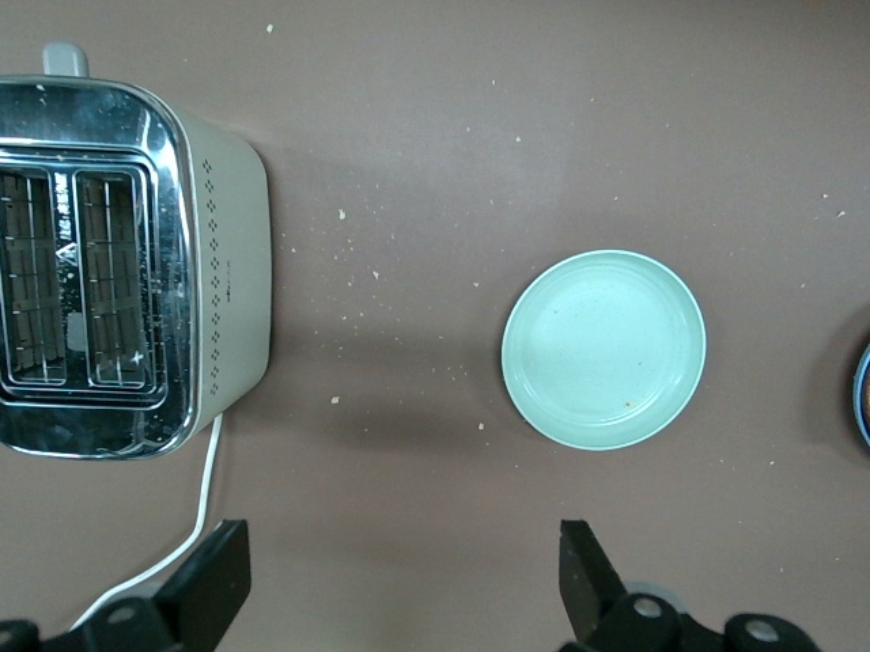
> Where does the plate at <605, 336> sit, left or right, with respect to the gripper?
right
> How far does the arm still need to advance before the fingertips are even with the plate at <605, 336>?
approximately 14.3 in
